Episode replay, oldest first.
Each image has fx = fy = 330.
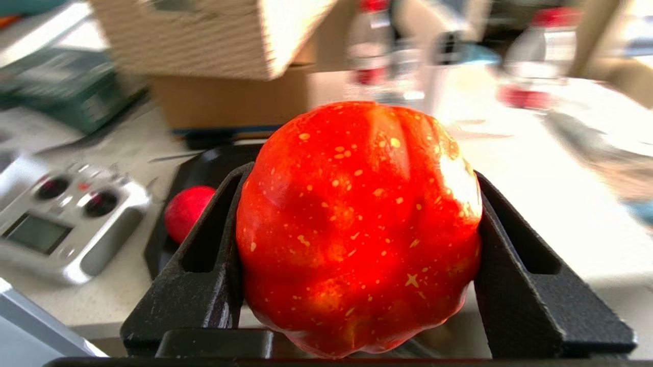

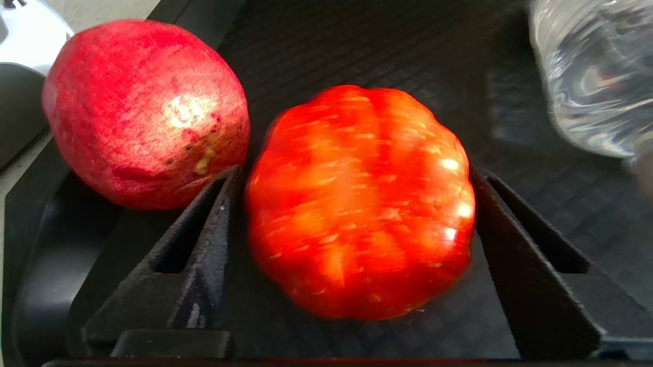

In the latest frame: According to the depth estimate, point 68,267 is 0.18 m from the camera.
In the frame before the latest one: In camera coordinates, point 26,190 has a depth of 0.51 m.
